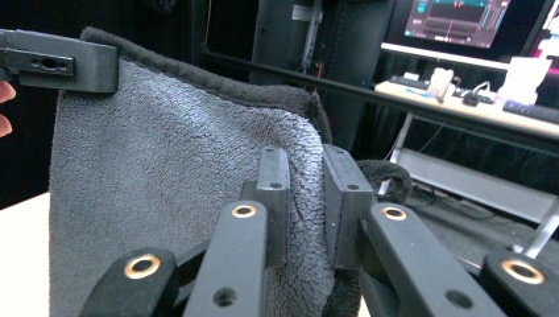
between the towel @ (164,184) and pixel (380,247) which is further from camera
Answer:
The towel @ (164,184)
What's the length of the vector from pixel (100,105) to the towel @ (164,184)? Roughly is fine.
Answer:
6 centimeters
By what amount is pixel (504,229) deeper than pixel (549,102)? Roughly is fine.
Answer:
30 centimeters
Which is more close to camera, pixel (74,163) or pixel (382,42)?
Answer:
Pixel (74,163)
